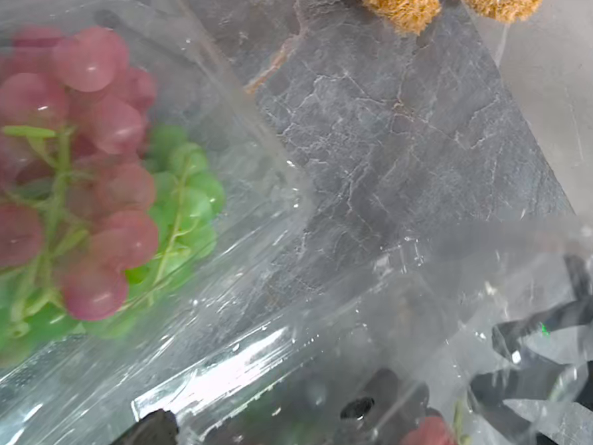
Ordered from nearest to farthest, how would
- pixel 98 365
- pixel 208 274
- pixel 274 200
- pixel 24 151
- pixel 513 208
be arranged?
pixel 24 151
pixel 98 365
pixel 208 274
pixel 274 200
pixel 513 208

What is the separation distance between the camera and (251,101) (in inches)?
11.19

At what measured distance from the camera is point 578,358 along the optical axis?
0.546 ft

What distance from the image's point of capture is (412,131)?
0.35 meters

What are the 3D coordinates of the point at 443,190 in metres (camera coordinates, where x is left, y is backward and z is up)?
(-0.121, -0.347, 0.025)

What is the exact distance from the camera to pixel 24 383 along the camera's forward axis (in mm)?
209

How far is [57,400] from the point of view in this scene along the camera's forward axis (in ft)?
0.70

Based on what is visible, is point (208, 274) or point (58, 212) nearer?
point (58, 212)

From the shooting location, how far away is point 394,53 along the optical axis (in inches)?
14.12

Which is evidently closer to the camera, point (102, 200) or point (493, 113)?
point (102, 200)

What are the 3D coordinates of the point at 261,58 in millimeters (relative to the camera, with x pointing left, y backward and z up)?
(20, -295, 100)

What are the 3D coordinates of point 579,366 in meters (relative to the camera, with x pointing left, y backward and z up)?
(-0.115, -0.165, -0.056)

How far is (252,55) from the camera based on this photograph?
0.961 feet

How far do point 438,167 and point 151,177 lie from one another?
243mm

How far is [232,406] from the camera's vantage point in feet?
0.75

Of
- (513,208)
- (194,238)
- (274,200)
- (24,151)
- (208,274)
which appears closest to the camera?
(24,151)

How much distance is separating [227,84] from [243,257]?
9.9cm

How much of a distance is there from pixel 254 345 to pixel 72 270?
0.361 ft

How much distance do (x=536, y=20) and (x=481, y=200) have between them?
0.758ft

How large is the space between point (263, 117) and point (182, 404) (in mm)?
153

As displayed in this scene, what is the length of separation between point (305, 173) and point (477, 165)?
18.0 centimetres

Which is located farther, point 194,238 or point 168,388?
point 168,388

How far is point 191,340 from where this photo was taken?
23.8 cm
